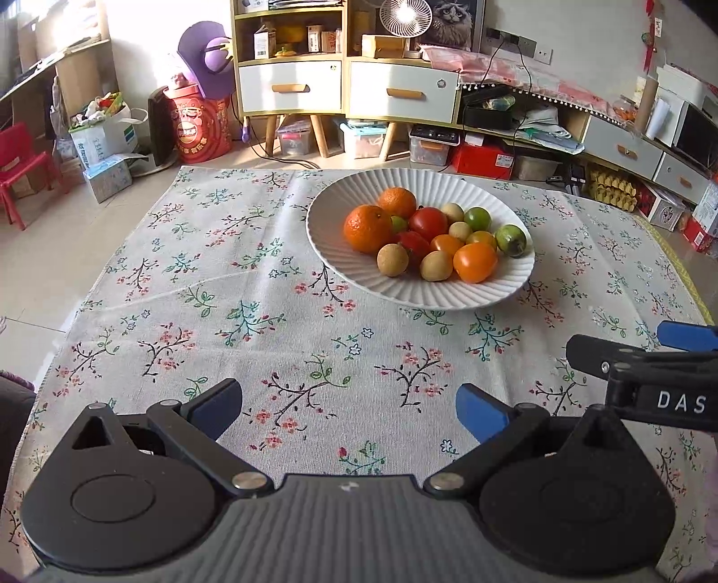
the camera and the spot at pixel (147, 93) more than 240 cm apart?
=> no
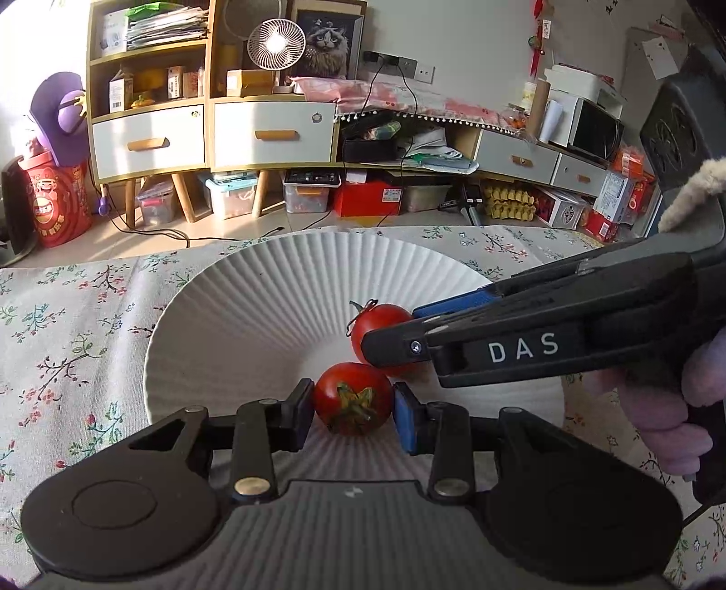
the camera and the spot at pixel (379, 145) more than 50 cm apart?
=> yes
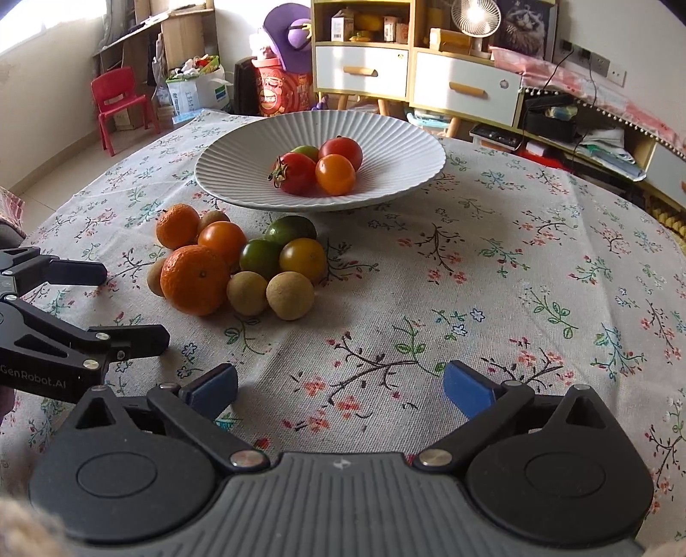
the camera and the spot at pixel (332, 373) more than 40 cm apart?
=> no
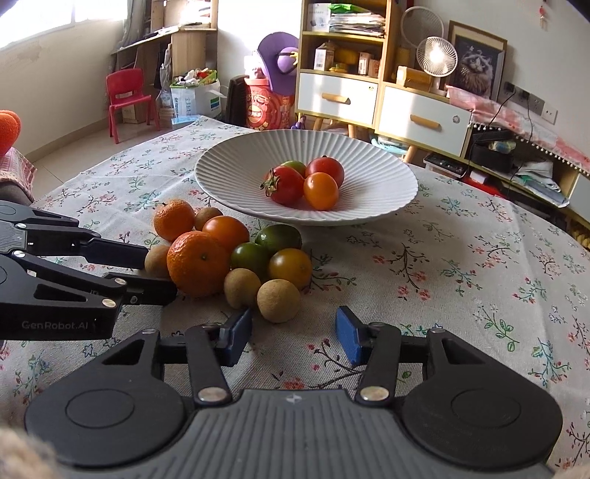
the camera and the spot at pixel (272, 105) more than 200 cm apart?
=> no
